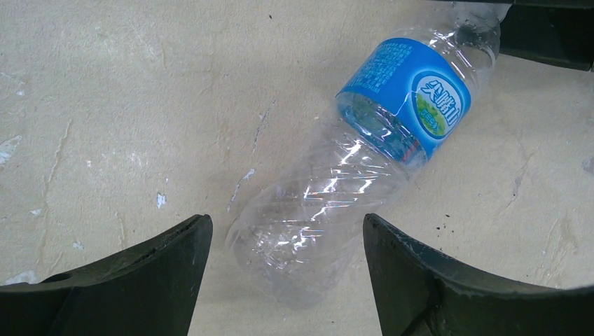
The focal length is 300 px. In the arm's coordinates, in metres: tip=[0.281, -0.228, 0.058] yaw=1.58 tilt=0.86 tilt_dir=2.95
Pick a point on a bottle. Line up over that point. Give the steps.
Bottle: at (403, 101)
Going straight down, the gripper lands at: (273, 208)
Gap right in the image ~ 0.055 m
Gap up in the image ~ 0.058 m
Image right, in the arm's axes = (cos(yaw), sin(yaw)) = (cos(1.58), sin(1.58)) = (-0.009, 1.000)
Image up, in the arm's axes = (-sin(yaw), cos(yaw)) = (-1.000, -0.009)
Move = gap right * image right + gap up * image up = 0.055 * (-0.009, 1.000) + 0.058 * (-1.000, -0.009) = (-0.058, 0.054) m
Goal = tip + move = (0.281, -0.228) + (-0.058, 0.054) = (0.223, -0.174) m
Distance to move = sqrt((-0.058)**2 + 0.054**2) = 0.079 m
Lined up already (within 0.02 m)? 0.079 >= 0.02, so no
